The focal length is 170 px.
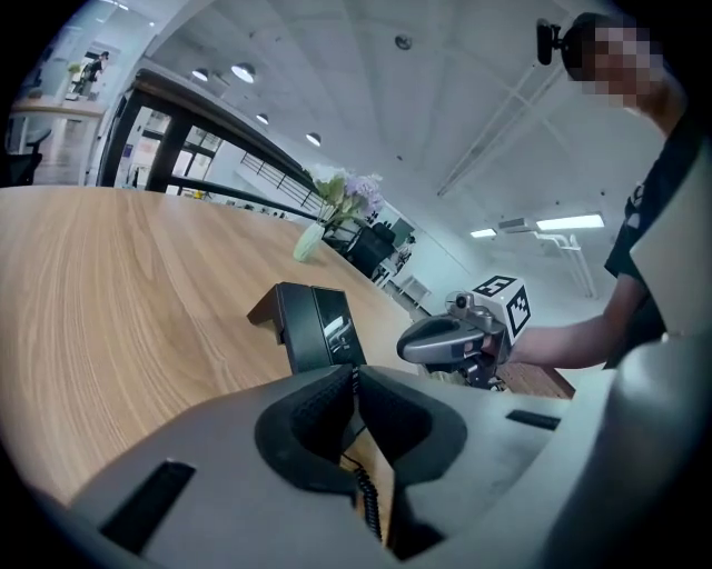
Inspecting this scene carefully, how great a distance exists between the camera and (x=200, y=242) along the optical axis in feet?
0.839

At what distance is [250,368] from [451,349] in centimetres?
23.6

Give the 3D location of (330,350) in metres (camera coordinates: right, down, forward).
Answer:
(-0.028, 0.077, 0.187)

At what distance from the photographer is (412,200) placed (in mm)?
4819

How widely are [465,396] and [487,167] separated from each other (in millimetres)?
3916

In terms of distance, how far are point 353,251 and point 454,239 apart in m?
4.120

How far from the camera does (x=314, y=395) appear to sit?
6.7 cm

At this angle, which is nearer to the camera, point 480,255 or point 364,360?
point 364,360

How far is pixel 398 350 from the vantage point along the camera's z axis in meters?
0.193

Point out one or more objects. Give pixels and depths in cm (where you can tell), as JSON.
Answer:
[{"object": "phone", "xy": [317, 328], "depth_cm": 18.5}, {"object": "cord", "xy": [364, 490]}]

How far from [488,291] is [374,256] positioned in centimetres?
206.6

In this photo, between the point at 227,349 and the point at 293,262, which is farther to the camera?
the point at 293,262

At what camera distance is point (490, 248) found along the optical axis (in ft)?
14.349

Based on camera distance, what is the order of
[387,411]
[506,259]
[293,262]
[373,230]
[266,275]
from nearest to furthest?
[387,411], [266,275], [293,262], [373,230], [506,259]

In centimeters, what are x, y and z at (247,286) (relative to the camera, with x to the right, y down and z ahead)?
(-19.1, 0.3, 27.0)

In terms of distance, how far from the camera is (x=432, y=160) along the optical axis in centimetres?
325.5

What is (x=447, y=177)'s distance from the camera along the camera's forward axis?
3.384 m

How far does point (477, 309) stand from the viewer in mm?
198
